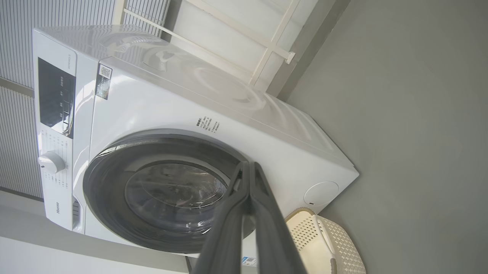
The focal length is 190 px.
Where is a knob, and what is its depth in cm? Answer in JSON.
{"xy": [51, 163], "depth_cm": 42.8}
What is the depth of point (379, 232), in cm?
45.7
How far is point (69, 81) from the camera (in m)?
0.344
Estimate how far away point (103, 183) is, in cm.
44.6
